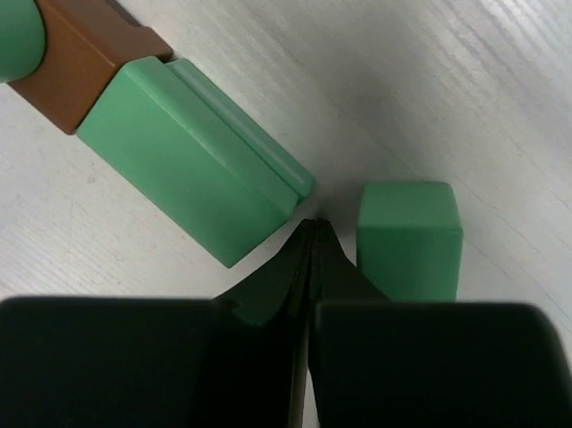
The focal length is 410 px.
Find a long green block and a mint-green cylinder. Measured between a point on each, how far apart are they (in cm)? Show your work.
Long green block: pixel (408, 229), depth ≈ 11.3 cm
Mint-green cylinder: pixel (22, 26), depth ≈ 9.5 cm
Offset across the image ≈ 10.7 cm
Depth offset = 11.3 - 9.5 = 1.8 cm
Distance = sqrt(offset across the image^2 + depth offset^2) = sqrt(10.7^2 + 1.8^2) = 10.9 cm
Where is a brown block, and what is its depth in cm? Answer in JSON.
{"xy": [91, 42], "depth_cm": 10.4}
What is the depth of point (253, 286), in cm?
8.6
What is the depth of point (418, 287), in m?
0.120
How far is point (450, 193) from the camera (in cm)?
13.0
